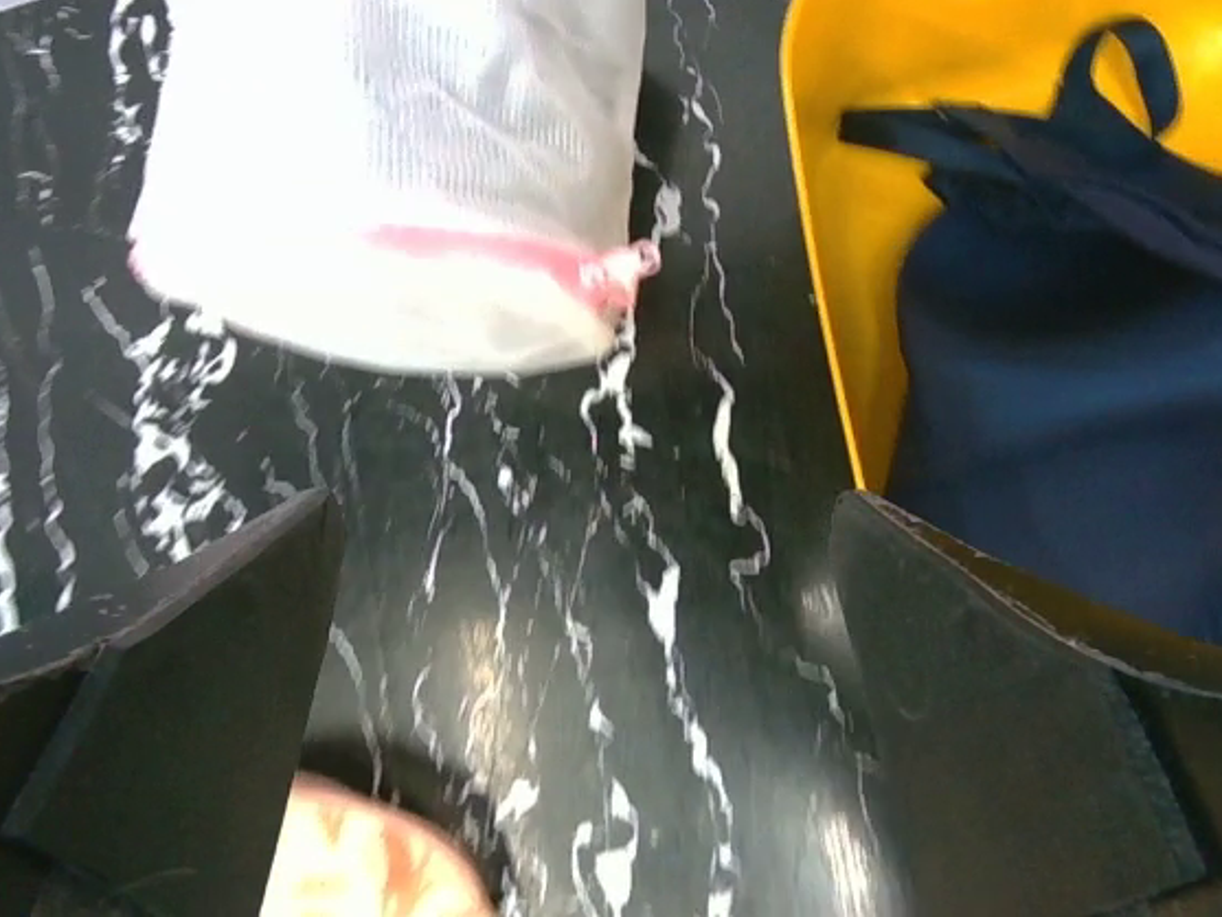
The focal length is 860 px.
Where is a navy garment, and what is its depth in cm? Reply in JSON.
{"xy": [1091, 290], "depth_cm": 27.8}
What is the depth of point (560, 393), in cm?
36.1
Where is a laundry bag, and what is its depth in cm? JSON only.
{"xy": [393, 150], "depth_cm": 22.8}
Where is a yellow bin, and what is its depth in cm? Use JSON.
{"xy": [880, 29], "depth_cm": 28.1}
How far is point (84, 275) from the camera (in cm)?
41.6
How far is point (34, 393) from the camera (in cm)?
41.7
